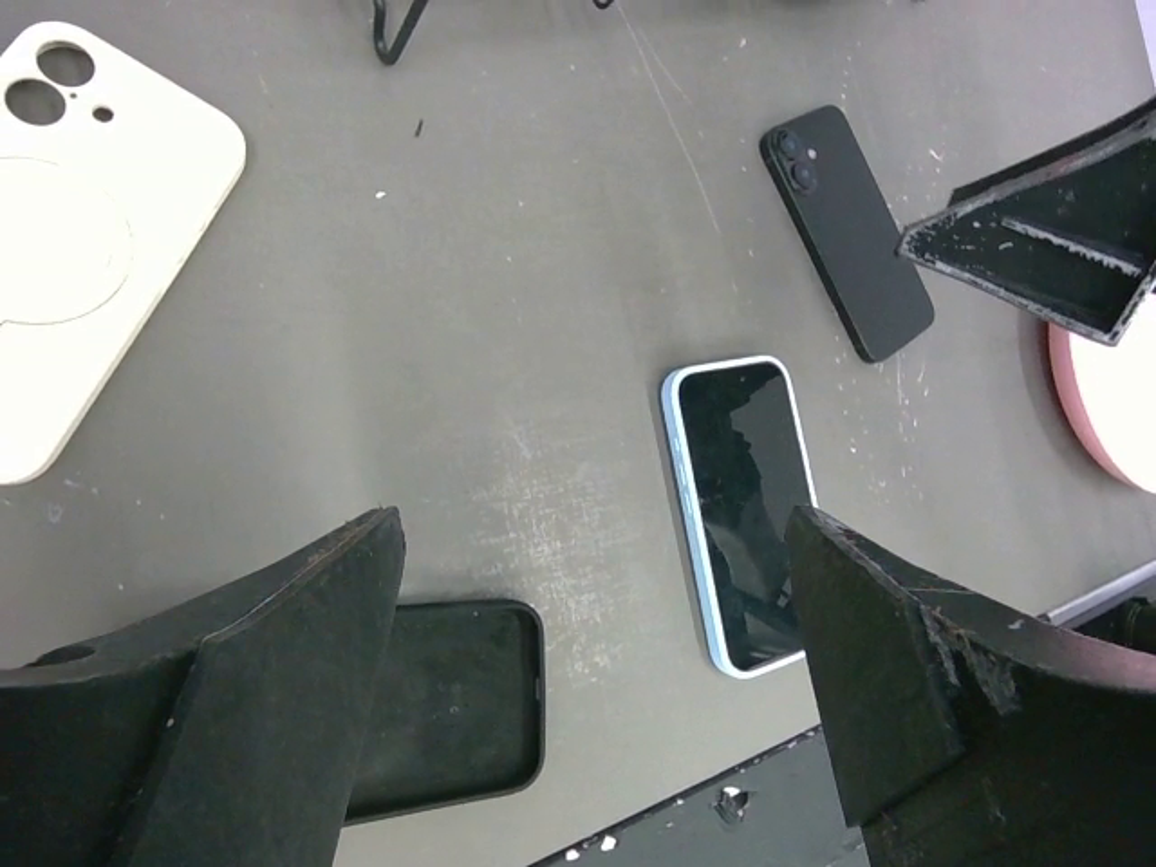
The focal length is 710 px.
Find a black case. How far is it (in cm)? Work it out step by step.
Position in the image: (443, 705)
Edges: (445, 602), (445, 804)
Apparent size = 804 − 602 = 202 px
Physical size ≈ 7.8 cm
Distance = focal length × physical size ÷ apparent size = 710 × 7.8 ÷ 202 = 27.4 cm
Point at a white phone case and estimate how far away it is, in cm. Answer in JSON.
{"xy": [91, 235], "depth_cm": 23.6}
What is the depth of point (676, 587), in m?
0.335
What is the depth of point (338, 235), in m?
0.284
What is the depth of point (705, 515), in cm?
33.4
